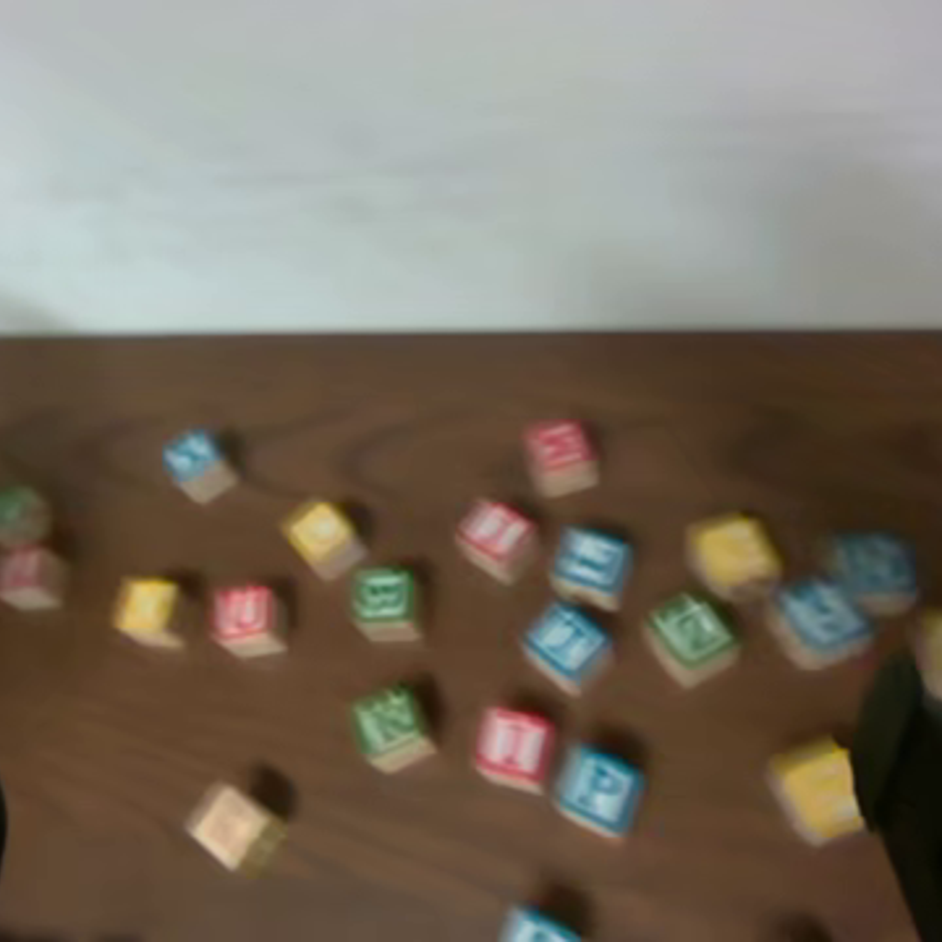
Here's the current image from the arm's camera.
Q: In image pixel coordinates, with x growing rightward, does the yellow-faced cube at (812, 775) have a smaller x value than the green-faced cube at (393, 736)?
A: No
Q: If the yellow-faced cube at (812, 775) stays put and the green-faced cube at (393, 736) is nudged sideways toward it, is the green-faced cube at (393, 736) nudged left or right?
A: Right
